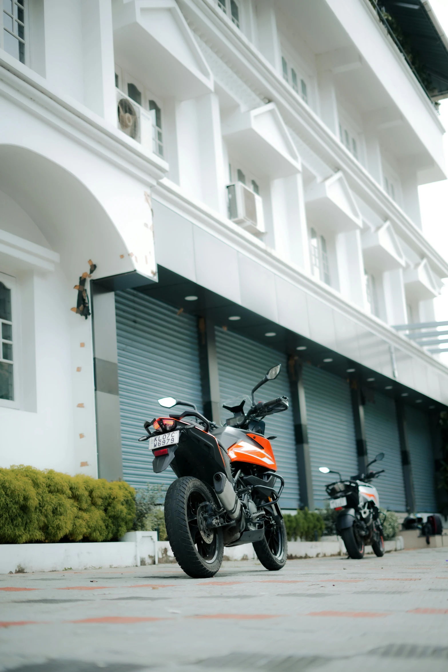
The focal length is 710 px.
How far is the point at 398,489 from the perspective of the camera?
21328 mm

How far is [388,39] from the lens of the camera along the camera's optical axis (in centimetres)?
2130

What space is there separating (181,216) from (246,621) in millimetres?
8166

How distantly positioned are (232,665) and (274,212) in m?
14.3

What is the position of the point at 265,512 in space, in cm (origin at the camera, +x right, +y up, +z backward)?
(37, -156, -629)

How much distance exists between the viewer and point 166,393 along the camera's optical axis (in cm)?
1119

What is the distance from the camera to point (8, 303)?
857 centimetres

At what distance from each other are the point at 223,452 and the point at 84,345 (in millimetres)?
3929

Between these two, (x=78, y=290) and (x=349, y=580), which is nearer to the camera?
(x=349, y=580)

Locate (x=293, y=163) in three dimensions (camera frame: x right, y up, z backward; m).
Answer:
(1.51, 3.75, -15.45)

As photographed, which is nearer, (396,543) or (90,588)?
(90,588)

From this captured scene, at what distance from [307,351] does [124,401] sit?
20.2 feet

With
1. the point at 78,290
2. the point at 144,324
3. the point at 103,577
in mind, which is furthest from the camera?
the point at 144,324

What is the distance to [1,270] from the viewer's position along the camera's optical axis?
8.49 m

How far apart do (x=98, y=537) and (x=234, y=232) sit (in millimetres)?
6306

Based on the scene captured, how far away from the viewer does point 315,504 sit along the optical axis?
15.6m

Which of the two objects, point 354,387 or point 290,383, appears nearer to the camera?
point 290,383

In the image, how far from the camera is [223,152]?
1430 cm

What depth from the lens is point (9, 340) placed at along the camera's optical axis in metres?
8.49

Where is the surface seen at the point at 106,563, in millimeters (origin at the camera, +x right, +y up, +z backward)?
(-1284, -2492, -7766)

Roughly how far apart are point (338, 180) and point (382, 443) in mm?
7802

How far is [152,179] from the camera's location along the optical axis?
9617 mm

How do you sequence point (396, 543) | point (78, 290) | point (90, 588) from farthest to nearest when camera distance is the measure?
1. point (396, 543)
2. point (78, 290)
3. point (90, 588)
